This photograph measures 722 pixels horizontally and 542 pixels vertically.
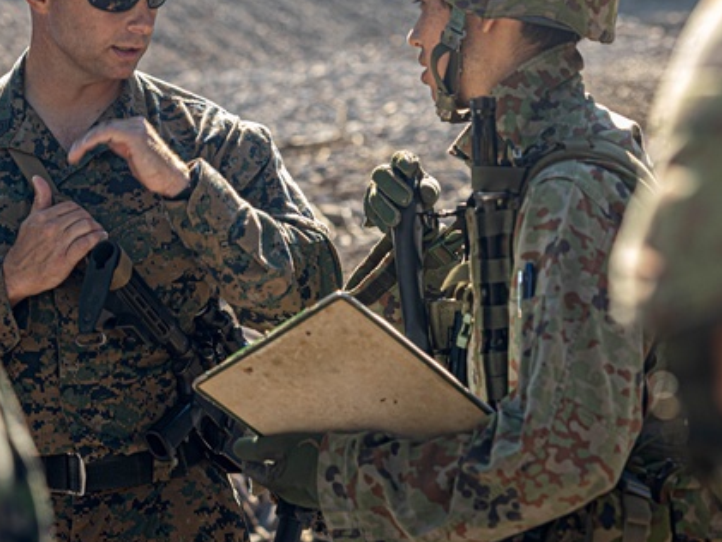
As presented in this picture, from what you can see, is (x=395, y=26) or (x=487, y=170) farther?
(x=395, y=26)

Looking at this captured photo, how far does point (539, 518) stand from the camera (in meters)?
3.04

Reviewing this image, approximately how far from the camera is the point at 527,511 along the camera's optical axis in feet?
9.90

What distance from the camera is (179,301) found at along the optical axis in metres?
4.20

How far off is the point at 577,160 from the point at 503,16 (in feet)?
1.44

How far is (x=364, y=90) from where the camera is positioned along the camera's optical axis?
2291 cm

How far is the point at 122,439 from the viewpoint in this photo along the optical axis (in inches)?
161

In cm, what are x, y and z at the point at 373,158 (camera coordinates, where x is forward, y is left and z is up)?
(1591, -10, 99)

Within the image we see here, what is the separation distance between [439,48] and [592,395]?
2.98ft

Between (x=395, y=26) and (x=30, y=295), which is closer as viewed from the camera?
(x=30, y=295)

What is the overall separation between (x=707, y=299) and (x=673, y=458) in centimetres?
203

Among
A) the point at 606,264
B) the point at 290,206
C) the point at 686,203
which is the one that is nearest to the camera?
the point at 686,203

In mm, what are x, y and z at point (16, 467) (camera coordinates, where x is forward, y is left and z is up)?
(1833, 354, -202)

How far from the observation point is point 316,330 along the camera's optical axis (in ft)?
9.76

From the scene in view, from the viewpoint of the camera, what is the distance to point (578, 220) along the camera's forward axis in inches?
118

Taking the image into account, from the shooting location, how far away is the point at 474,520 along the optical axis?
10.00 feet

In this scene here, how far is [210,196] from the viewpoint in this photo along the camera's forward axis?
4.06 meters

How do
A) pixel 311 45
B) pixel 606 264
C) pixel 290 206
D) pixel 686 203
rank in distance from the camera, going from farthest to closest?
pixel 311 45 > pixel 290 206 > pixel 606 264 > pixel 686 203

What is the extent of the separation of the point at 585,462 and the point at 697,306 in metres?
1.60

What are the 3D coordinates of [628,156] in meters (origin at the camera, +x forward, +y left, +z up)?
(3.16, -0.46, 0.20)

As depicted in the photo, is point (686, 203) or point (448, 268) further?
point (448, 268)

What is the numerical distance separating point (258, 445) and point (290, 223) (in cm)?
112

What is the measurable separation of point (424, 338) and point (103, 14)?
3.59 ft
